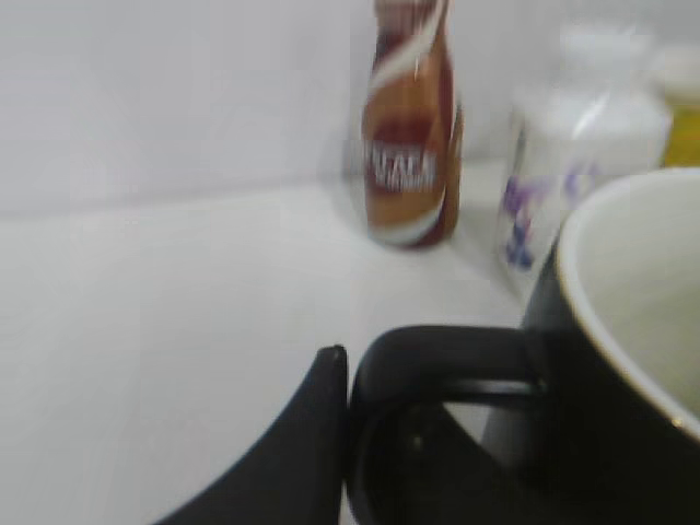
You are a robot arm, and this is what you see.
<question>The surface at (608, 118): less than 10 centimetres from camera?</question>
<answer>No.</answer>
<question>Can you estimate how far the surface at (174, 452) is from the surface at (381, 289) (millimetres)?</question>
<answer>128 millimetres.</answer>
